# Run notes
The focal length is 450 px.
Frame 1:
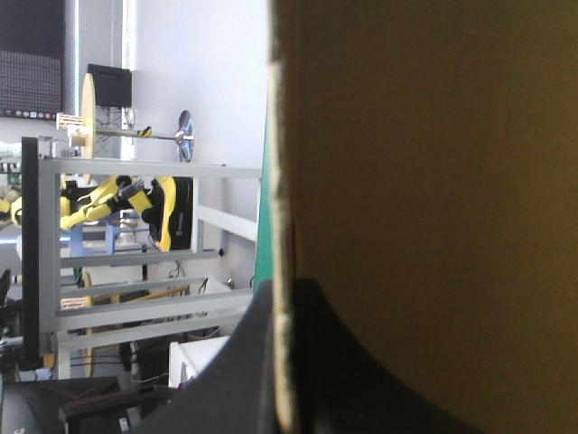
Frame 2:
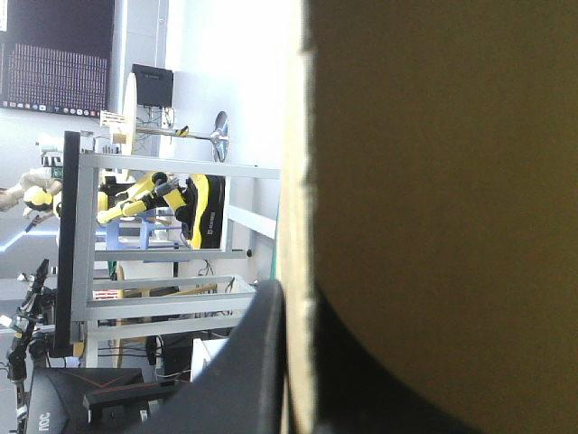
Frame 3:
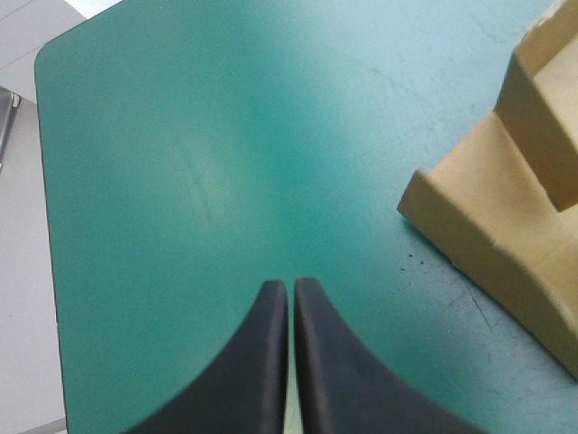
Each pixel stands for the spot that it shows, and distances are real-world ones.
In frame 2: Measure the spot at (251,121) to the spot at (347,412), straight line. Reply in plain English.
3.18 meters
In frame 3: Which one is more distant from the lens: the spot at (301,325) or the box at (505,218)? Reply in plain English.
Probably the box at (505,218).
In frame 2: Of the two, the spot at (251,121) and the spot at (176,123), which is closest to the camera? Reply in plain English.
Pretty sure it's the spot at (251,121).
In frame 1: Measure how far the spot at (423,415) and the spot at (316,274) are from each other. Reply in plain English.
approx 0.10 meters
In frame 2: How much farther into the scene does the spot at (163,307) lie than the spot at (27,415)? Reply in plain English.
Estimated 0.53 meters.
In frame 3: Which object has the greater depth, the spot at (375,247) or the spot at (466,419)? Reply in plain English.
I think the spot at (375,247).
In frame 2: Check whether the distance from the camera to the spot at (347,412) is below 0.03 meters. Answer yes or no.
No
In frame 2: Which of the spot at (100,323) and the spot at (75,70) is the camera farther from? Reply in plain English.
It's the spot at (75,70).
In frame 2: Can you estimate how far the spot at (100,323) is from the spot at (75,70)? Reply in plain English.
Somewhere around 4.02 meters.
